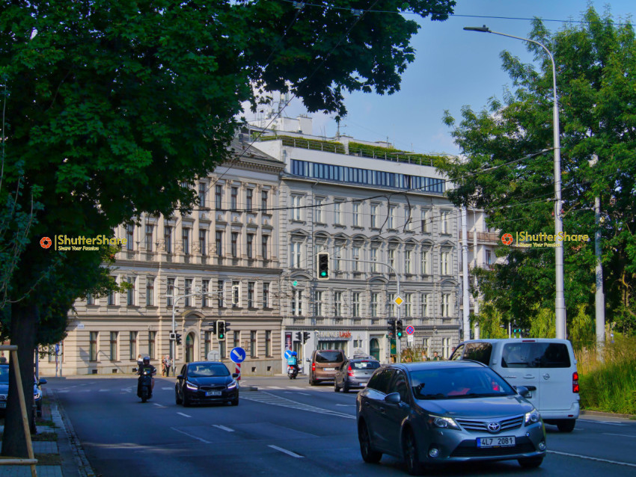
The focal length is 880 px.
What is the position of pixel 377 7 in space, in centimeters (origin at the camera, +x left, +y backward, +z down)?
(-116, -1712, -452)

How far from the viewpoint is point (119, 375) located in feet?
206

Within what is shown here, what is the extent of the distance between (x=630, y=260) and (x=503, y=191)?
501cm

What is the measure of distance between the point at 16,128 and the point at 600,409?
17008mm

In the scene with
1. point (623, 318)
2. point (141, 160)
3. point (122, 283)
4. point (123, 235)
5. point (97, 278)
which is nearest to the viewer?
point (141, 160)

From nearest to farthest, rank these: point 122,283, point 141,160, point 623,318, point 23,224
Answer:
point 23,224, point 141,160, point 623,318, point 122,283

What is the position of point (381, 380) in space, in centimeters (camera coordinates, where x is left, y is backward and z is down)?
(-96, -1326, 215)

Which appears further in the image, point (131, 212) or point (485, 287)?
point (485, 287)

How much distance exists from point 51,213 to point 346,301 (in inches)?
2490

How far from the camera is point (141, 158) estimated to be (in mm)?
13156

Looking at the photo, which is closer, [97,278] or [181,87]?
[181,87]

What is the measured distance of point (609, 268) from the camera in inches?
1254

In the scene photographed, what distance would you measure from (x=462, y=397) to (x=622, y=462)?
2.53 m

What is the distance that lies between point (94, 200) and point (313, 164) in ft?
198

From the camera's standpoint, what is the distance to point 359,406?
13734mm

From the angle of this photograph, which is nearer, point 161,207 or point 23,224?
point 23,224

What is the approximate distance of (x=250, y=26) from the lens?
15.8m

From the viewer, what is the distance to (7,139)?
13734mm

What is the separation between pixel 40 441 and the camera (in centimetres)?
1728

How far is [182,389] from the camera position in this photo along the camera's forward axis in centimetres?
2945

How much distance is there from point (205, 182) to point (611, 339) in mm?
46808

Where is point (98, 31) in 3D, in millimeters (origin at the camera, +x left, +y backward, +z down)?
(3521, -14062, -3329)

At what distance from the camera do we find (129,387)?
4669cm
